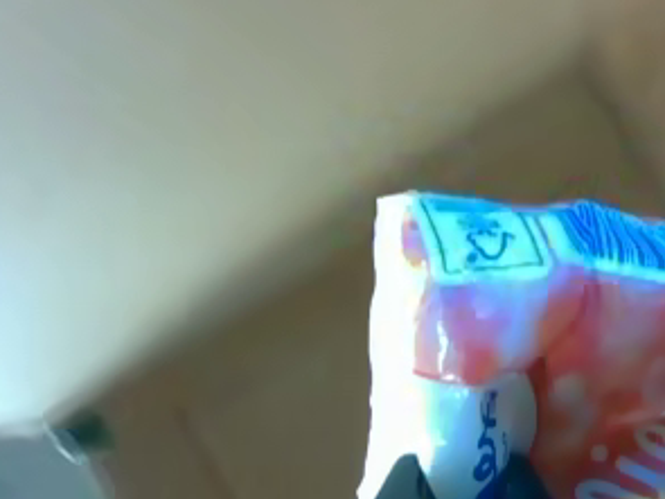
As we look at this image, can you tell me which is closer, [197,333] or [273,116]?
[273,116]

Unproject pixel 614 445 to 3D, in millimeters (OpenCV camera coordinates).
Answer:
(38, 26, 94)

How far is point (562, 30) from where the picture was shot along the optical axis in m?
0.648

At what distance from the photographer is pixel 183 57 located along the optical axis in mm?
390

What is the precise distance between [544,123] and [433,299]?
0.776 metres

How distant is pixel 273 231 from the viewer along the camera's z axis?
0.786 metres

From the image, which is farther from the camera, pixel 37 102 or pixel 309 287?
pixel 309 287

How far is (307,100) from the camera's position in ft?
1.715

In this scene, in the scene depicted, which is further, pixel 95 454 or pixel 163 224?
pixel 95 454

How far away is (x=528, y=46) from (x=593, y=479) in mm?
606

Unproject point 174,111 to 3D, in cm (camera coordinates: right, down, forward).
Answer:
(-8.9, -8.0, 44.3)

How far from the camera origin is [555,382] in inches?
3.52

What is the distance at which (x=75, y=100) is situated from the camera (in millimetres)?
382

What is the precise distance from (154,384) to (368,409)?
0.260 metres

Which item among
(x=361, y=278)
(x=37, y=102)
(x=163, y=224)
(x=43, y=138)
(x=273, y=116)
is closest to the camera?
(x=37, y=102)

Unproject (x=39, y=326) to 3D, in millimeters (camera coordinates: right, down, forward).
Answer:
(-246, 65, 686)

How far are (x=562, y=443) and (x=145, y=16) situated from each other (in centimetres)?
30.1

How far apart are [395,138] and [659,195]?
30.1 centimetres

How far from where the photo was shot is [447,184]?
83.7cm

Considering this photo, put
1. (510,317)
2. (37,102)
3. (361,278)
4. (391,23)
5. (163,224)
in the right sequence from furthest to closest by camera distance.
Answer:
(361,278)
(163,224)
(391,23)
(37,102)
(510,317)

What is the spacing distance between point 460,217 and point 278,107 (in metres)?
0.433

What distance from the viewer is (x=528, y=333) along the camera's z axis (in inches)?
3.26

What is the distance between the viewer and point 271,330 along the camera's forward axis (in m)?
0.900
